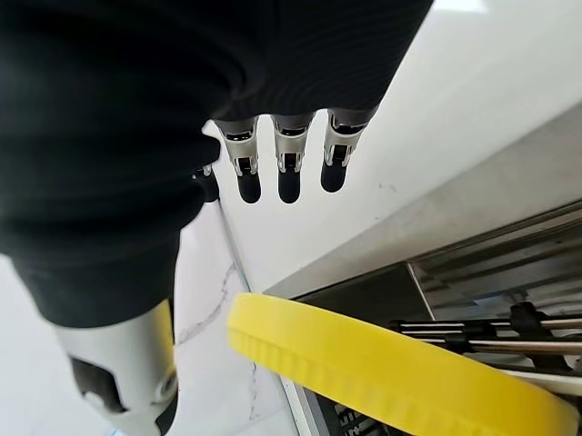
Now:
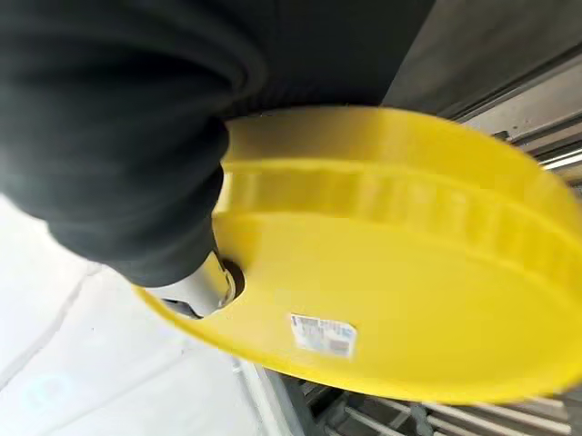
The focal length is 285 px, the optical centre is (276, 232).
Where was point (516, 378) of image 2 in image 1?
out of view
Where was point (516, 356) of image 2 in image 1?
out of view
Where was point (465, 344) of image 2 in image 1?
out of view
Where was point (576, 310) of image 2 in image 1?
out of view
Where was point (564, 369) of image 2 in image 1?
out of view
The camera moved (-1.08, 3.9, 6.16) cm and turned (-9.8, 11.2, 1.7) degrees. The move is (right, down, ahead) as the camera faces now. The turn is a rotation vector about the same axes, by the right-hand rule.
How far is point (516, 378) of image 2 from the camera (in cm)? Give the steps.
In image 1: out of view, so can't triangulate
Depth ≈ 13.3 cm
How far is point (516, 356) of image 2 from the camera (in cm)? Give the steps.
In image 1: out of view, so can't triangulate
Depth ≈ 12.3 cm
